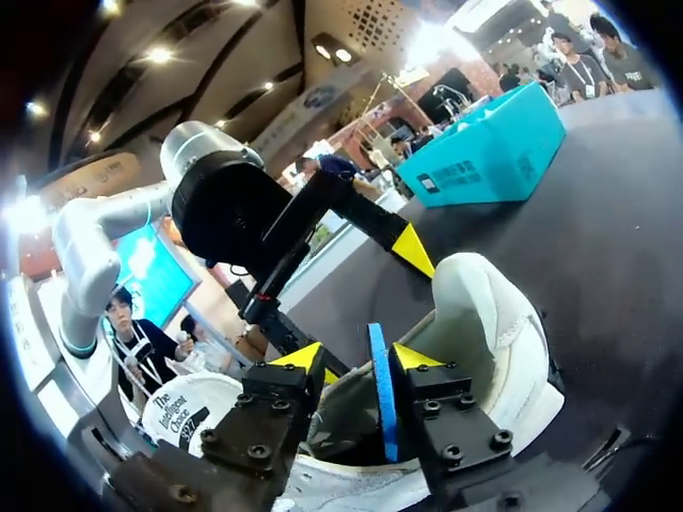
Which is nearer to the camera, would you say: point 304,98 or point 482,269? Tell me briefly.
Point 482,269 is closest.
For this image, determine the depth of point 251,94. In cm, please. Tell me briefly.
That's 435.7 centimetres.
Could you work out the distance between point 276,152 and point 281,328 in cm? Tell me briefly.
Approximately 687.8 centimetres.
